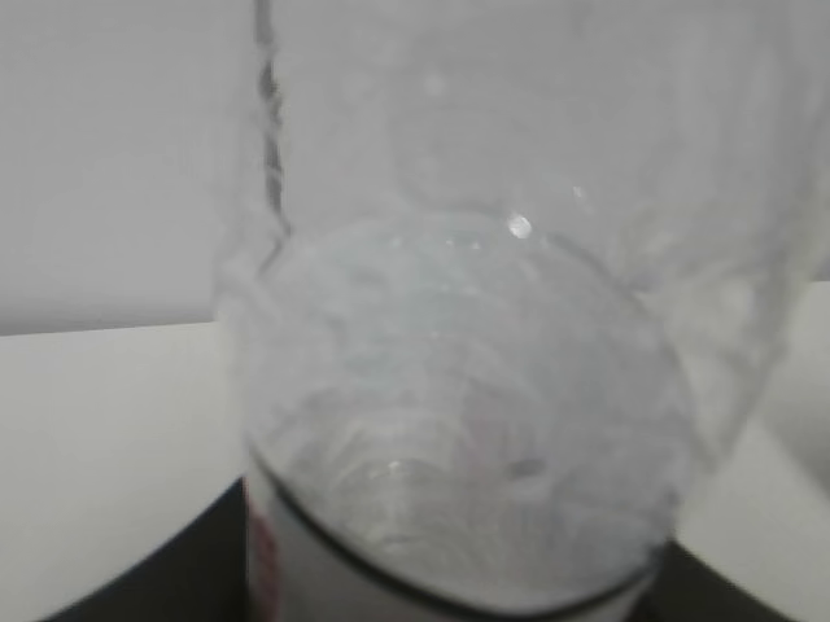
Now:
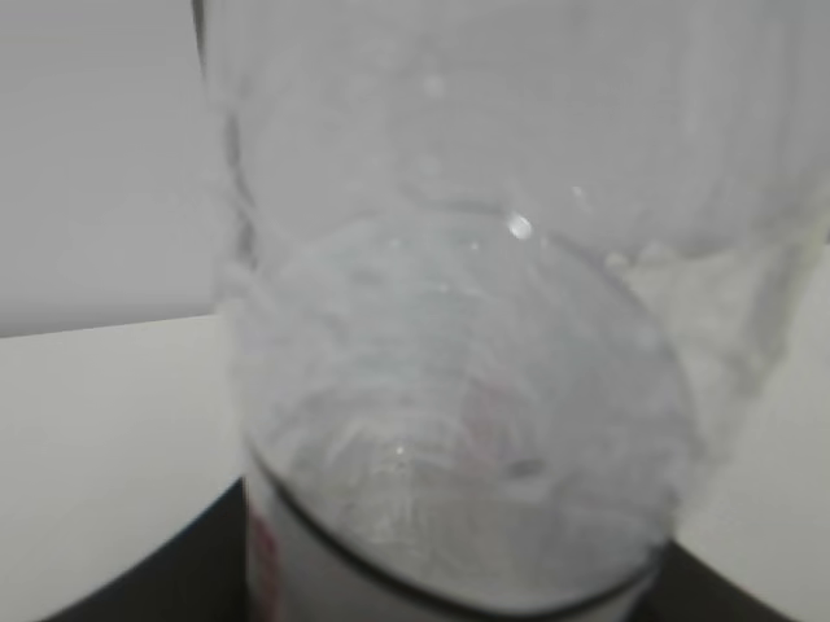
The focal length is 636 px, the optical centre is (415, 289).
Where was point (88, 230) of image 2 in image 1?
[116, 235]
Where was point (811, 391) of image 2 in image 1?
[801, 430]
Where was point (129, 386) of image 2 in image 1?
[147, 388]
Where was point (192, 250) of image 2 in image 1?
[213, 259]
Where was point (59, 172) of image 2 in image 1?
[91, 182]
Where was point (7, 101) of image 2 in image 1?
[45, 114]
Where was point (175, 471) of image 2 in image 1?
[189, 475]
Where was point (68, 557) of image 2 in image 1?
[87, 554]
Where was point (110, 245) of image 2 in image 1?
[136, 251]
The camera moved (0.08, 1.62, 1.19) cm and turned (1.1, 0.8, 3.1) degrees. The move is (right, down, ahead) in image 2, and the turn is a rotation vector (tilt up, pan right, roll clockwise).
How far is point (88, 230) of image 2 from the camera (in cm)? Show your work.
Same point in image 1: (116, 235)
Lens distortion: small
Without the rotation = (116, 235) rotated by (-1.1, -0.8, -3.1) degrees = (103, 264)
Parallax in y = 264 - 230 = 34 px
Pixels from centre = 264 - 289 = -25 px
Depth = (focal length · move down - pixels from centre · move ahead) / parallax = (636 · 1.62 - (-25) · 1.19) / 34 = (1030.32 - (-29.75)) / 34 = 1060.07 / 34 = 31.2 cm
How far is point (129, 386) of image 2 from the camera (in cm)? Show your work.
Same point in image 1: (147, 388)
Lens distortion: small
Without the rotation = (147, 388) rotated by (-1.1, -0.8, -3.1) degrees = (142, 416)
Parallax in y = 416 - 386 = 30 px
Pixels from centre = 416 - 289 = 127 px
Depth = (focal length · move down - pixels from centre · move ahead) / parallax = (636 · 1.62 - 127 · 1.19) / 30 = (1030.32 - 151.13) / 30 = 879.19 / 30 = 29.3 cm
